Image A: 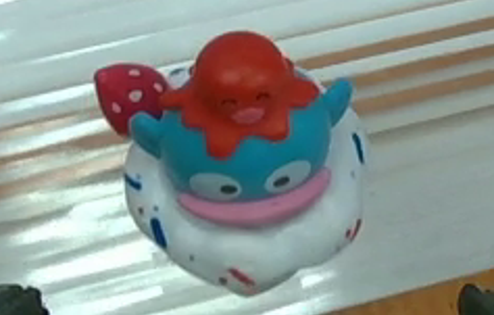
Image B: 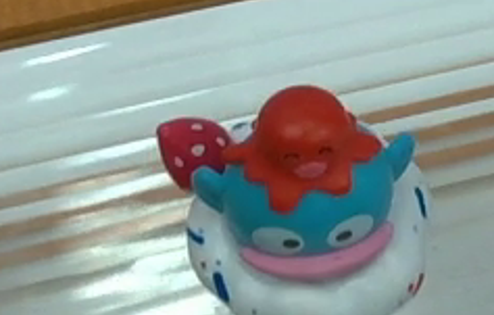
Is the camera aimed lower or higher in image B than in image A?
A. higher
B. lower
A
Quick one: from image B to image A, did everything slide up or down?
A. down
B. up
B
